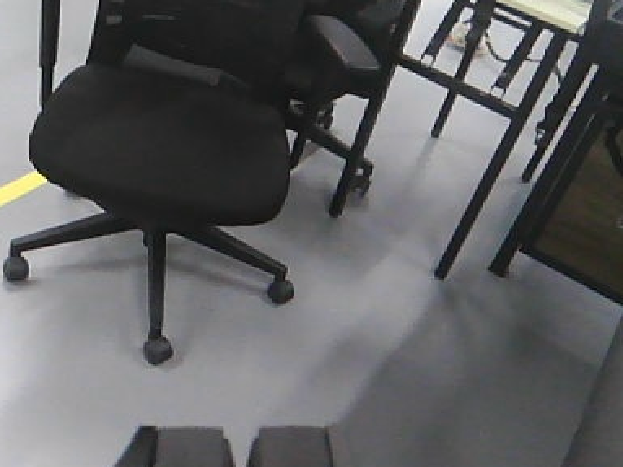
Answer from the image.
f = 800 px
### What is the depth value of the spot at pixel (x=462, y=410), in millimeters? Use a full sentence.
The camera sees the spot at pixel (x=462, y=410) at a depth of 1819 millimeters.

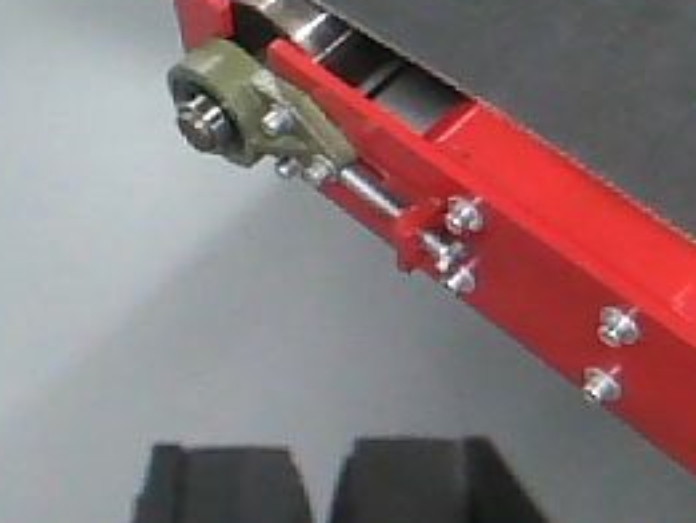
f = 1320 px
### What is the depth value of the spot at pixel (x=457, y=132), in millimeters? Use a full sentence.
The camera sees the spot at pixel (x=457, y=132) at a depth of 604 millimeters.

